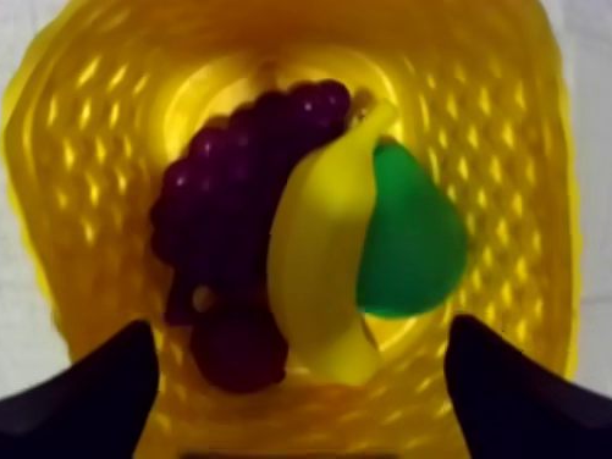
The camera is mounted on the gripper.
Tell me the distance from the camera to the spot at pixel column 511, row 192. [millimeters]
185
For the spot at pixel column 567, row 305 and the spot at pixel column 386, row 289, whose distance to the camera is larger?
spot at pixel column 386, row 289
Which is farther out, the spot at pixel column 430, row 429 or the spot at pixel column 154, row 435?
spot at pixel column 430, row 429
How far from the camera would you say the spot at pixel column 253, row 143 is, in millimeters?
191
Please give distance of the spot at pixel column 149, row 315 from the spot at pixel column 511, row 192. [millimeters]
161
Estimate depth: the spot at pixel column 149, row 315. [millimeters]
192
